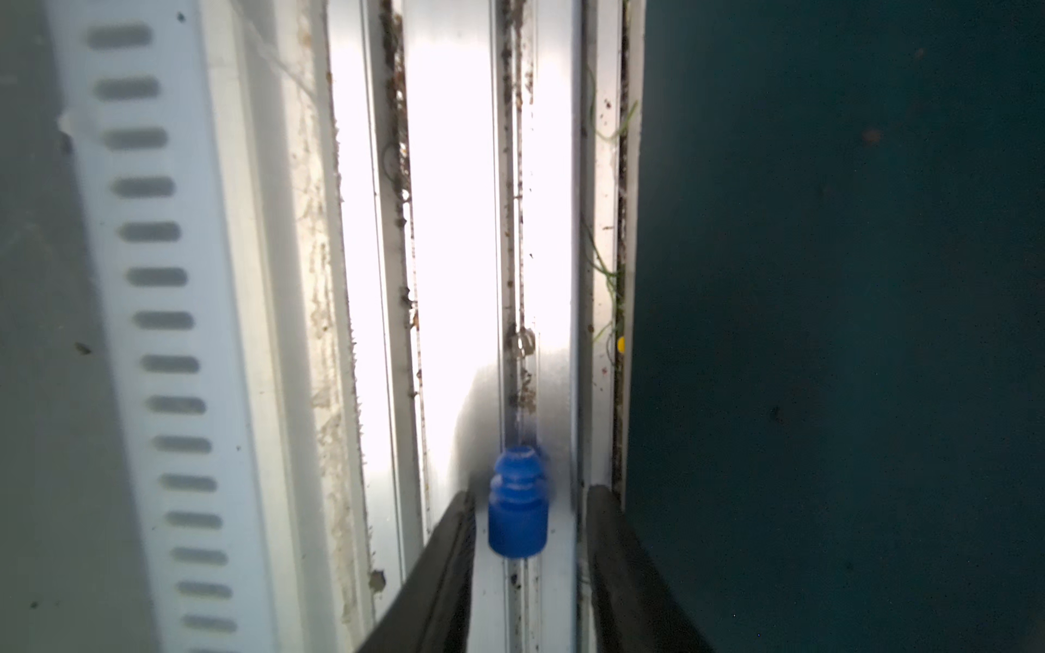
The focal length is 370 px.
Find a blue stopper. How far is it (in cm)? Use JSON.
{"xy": [517, 486], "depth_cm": 8.6}
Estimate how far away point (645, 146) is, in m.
0.081
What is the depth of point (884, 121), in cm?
7.6
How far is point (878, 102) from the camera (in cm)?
7.5
